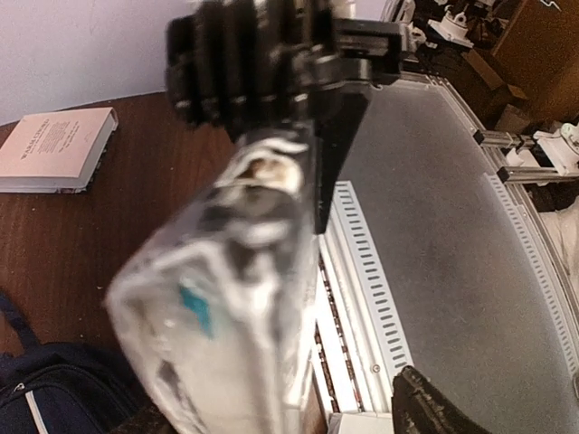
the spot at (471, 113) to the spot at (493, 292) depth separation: 26.9cm
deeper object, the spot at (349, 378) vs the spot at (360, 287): the spot at (360, 287)
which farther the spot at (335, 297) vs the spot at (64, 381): the spot at (335, 297)
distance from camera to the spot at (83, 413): 18.6cm
